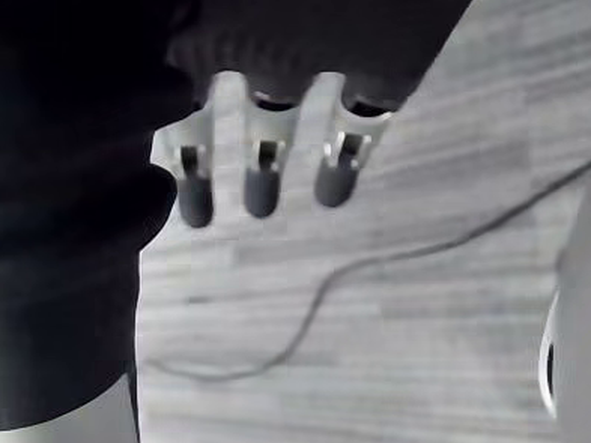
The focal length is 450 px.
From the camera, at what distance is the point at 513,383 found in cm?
57.6

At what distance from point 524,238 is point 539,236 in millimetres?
16

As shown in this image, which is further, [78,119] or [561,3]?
[561,3]

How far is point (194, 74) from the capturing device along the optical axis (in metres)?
0.06

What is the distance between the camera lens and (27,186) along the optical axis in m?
0.04

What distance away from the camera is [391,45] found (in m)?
0.08

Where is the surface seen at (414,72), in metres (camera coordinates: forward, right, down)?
(0.095, 0.023, -0.029)

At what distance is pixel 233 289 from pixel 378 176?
0.32 m

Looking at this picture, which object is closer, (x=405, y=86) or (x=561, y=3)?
(x=405, y=86)

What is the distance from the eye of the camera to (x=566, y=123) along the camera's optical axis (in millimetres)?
578

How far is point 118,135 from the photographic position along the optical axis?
0.159ft

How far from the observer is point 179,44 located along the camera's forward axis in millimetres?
58

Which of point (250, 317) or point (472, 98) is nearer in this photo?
point (472, 98)

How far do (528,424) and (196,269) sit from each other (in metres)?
0.59

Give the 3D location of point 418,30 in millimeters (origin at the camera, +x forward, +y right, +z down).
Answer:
(79, 20, -31)

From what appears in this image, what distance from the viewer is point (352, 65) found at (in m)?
0.08

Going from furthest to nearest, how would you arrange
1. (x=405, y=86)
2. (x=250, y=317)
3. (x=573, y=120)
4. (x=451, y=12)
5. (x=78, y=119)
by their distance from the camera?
(x=250, y=317), (x=573, y=120), (x=405, y=86), (x=451, y=12), (x=78, y=119)

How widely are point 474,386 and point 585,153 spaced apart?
31.8 centimetres

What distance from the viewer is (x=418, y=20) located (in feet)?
0.25

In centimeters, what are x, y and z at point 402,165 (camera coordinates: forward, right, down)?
(67.2, 15.3, -7.8)

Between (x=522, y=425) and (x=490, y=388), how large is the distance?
2.26 inches

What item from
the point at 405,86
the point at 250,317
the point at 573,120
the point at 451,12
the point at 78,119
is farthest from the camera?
the point at 250,317

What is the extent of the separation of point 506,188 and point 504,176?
0.02 m
